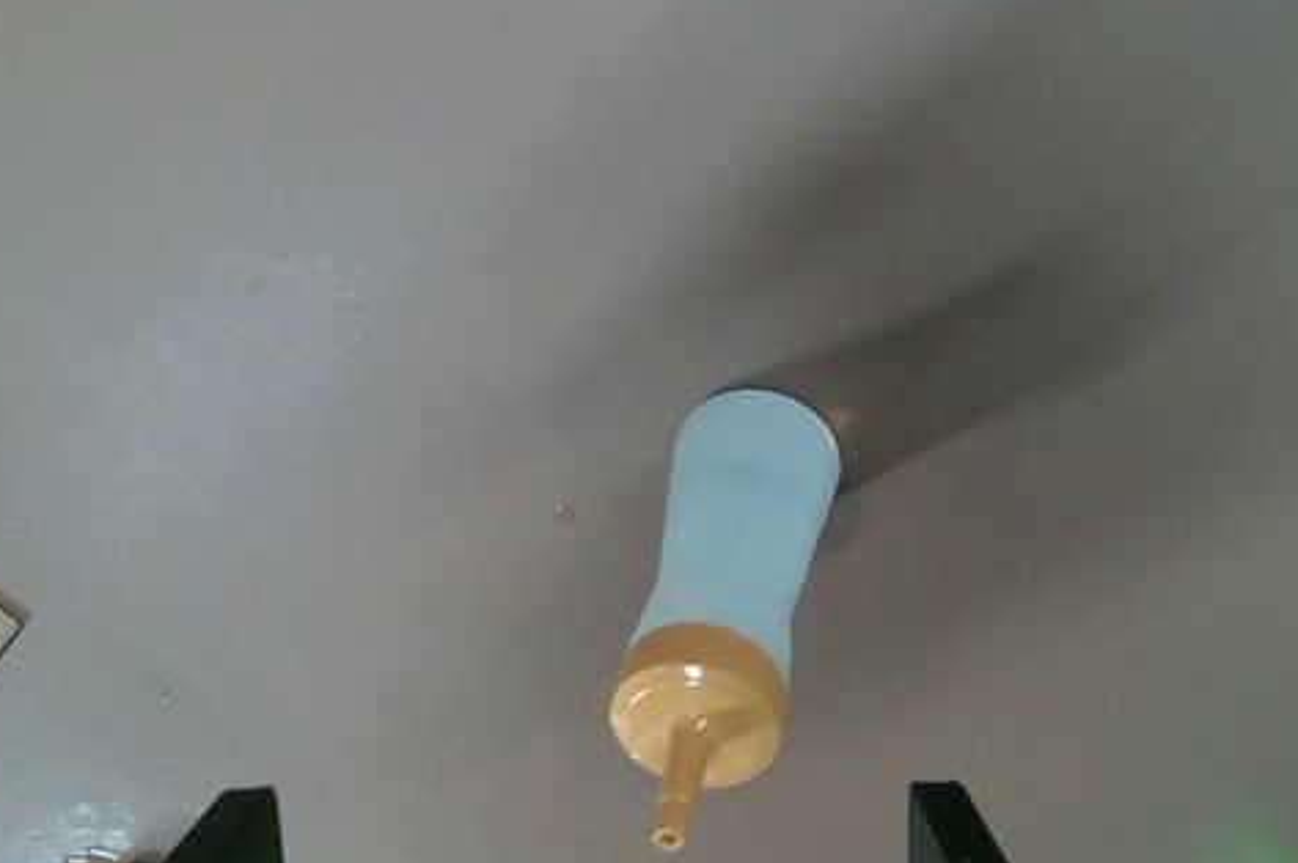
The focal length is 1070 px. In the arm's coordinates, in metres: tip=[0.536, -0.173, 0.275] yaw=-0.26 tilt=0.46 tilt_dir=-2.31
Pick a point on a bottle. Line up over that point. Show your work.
Bottle: at (743, 545)
Going straight down, the gripper lands at: (800, 206)
Error right in the picture: about -0.004 m
Error up in the picture: about -0.092 m
Picture right, in the arm's axes = (cos(yaw), sin(yaw)) = (cos(-0.26), sin(-0.26)) = (0.966, -0.257)
Picture up, in the arm's axes = (-sin(yaw), cos(yaw)) = (0.257, 0.966)
Move = error right * picture right + error up * picture up = -0.004 * (0.966, -0.257) + (-0.092) * (0.257, 0.966) = (-0.028, -0.088) m
Target = tip + move = (0.536, -0.173) + (-0.028, -0.088) = (0.508, -0.261) m
Length of the move = sqrt((-0.028)^2 + (-0.088)^2) = 0.092 m
Lined up before the move (within 0.02 m)? 0.092 >= 0.02, so no
